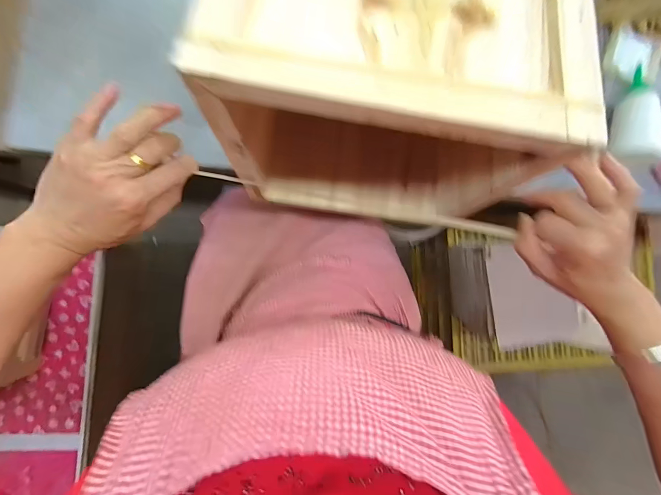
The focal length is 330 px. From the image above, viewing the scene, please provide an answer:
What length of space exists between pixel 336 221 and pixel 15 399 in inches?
27.31

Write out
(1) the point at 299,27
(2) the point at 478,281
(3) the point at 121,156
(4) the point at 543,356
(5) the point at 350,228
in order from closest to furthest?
(1) the point at 299,27
(3) the point at 121,156
(5) the point at 350,228
(2) the point at 478,281
(4) the point at 543,356

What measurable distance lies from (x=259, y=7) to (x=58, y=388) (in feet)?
2.510

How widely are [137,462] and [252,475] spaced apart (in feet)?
0.191

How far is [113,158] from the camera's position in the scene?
28.0 cm

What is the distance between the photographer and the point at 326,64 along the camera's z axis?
20.8 centimetres

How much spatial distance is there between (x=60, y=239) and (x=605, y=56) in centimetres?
72.1

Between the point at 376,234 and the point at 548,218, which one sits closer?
the point at 548,218

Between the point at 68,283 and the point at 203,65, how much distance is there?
0.653 metres

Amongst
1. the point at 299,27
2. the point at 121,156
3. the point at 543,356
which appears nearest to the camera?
the point at 299,27

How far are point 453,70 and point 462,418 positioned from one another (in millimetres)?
218

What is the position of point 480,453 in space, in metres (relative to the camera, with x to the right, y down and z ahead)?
(0.083, 0.113, 0.177)

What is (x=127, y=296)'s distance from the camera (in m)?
0.988

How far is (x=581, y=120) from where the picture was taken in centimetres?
20.0

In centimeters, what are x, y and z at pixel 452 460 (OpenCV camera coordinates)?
(6.4, 11.2, 17.0)

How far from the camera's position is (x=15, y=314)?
0.882 feet

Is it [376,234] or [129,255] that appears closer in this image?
[376,234]

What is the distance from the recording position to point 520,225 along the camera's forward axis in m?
0.329

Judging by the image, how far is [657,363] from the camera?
0.287 meters

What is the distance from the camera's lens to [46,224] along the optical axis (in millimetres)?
284

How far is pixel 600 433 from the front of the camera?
3.471ft

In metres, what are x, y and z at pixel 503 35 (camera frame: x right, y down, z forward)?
(0.116, -0.141, 0.217)

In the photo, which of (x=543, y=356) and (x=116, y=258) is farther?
(x=116, y=258)
